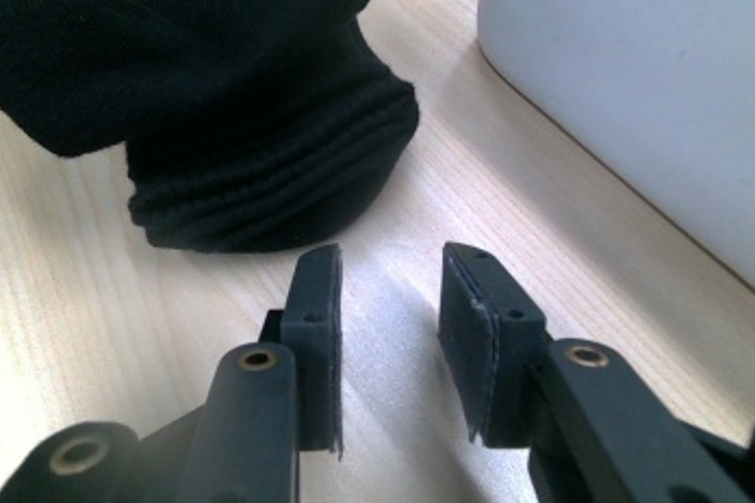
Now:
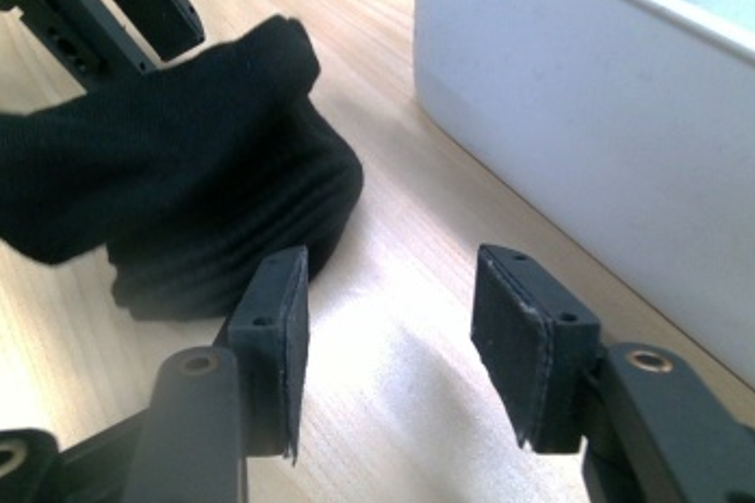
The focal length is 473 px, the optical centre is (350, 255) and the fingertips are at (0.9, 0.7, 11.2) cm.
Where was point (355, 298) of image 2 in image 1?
[406, 253]
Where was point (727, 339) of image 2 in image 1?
out of view
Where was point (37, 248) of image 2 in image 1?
[45, 129]
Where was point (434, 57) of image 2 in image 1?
out of view
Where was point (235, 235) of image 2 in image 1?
[273, 158]
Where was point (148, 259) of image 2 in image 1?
[175, 171]
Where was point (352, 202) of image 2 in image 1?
[405, 139]
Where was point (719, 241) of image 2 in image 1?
out of view
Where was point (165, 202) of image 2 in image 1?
[199, 99]
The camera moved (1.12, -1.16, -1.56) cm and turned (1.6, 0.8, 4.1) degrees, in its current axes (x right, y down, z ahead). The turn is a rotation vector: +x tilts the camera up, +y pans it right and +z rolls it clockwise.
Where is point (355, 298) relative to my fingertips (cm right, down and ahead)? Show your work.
In image 1: (406, 253)
Lens distortion: small
Corrected for the turn = (406, 253) rotated by (-1.6, -0.8, -4.1) degrees = (400, 262)
Disparity in x = 400 − 355 = 45 px
Pixels from centre = 400 − 350 = 50 px
Depth = (focal length × move right − pixels from centre × move ahead) ÷ disparity = (473 × 1.12 − 50 × (-1.56)) ÷ 45 = (529.76 − (-78)) ÷ 45 = 607.76 ÷ 45 = 13.5 cm
Right of the camera = (x − centre x) × depth ÷ focal length = (355 − 350) × 13.5 ÷ 473 = 0.1 cm
Down from the camera = (y − centre y) × depth ÷ focal length = (298 − 255) × 13.5 ÷ 473 = 1.2 cm
From the fingertips = (right, down, depth) − fingertips = (0.1, 1.2, 13.5) − (0.9, 0.7, 11.2) = (-0.8, 0.5, 2.3) cm
Between the fingers? no
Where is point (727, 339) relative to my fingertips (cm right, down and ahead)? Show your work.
In image 1: out of view, so can't triangulate
Estimated depth ≈ 11.9 cm
Right of the camera = (x − centre x) × depth ÷ focal length = (727 − 350) × 11.9 ÷ 473 = 9.5 cm
Down from the camera = (y − centre y) × depth ÷ focal length = (339 − 255) × 11.9 ÷ 473 = 2.1 cm
From the fingertips = (right, down, depth) − fingertips = (9.5, 2.1, 11.9) − (0.9, 0.7, 11.2) = (8.6, 1.4, 0.7) cm
Between the fingers? no
